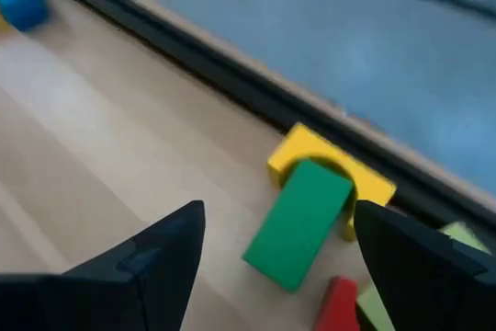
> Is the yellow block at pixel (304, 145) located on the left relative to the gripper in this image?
no
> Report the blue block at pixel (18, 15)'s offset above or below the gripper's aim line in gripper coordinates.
8.5 cm up
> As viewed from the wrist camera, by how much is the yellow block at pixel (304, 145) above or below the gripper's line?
0.8 cm up
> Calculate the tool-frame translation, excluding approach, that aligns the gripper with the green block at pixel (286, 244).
0.6 cm to the right; 3.1 cm down
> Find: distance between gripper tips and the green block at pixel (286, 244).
4.0 cm
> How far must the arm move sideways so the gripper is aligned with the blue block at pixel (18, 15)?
20.6 cm to the left
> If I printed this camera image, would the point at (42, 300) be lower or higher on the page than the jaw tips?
lower
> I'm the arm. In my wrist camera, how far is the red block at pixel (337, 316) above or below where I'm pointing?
5.3 cm down
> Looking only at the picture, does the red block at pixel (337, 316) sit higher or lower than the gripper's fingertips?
lower
